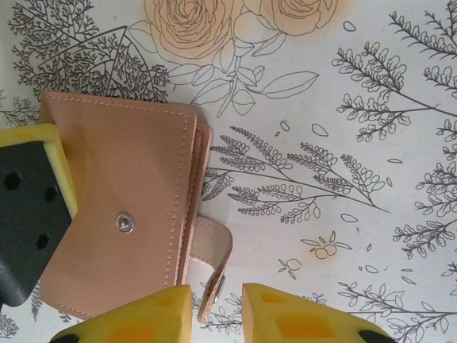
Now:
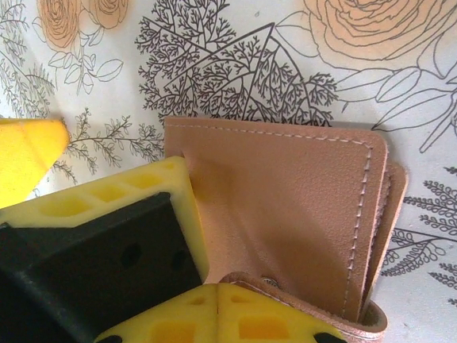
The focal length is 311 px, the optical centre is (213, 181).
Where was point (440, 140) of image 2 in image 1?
[226, 110]
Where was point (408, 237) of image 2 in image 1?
[215, 172]
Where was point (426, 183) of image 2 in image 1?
[221, 136]
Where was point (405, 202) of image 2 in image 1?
[211, 149]
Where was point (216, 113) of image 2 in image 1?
[85, 90]
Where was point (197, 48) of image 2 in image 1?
[67, 37]
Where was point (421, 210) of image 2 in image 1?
[220, 154]
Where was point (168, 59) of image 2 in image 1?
[42, 43]
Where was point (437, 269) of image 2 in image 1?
[231, 191]
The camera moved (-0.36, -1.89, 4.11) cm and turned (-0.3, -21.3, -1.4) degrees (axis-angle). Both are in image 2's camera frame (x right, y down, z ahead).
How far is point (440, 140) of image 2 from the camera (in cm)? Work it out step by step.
In image 1: (226, 110)
Lens distortion: small
With the camera's turn undone = (226, 110) rotated by (0.3, 21.3, 1.4) degrees = (352, 104)
Disparity in x = 352 - 440 = -88 px
Pixels from centre = 352 - 213 = 139 px
Depth = (focal length × move right - pixels from centre × move ahead) / disparity = (311 × (-0.36) - 139 × 4.11) / (-88) = (-111.96 - 571.29) / (-88) = -683.25 / (-88) = 7.8 cm
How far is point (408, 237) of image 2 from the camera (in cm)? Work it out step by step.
In image 1: (215, 172)
Lens distortion: small
With the camera's turn undone = (215, 172) rotated by (0.3, 21.3, 1.4) degrees = (337, 171)
Disparity in x = 337 - 408 = -71 px
Pixels from centre = 337 - 213 = 124 px
Depth = (focal length × move right - pixels from centre × move ahead) / disparity = (311 × (-0.36) - 124 × 4.11) / (-71) = (-111.96 - 509.64) / (-71) = -621.6 / (-71) = 8.8 cm
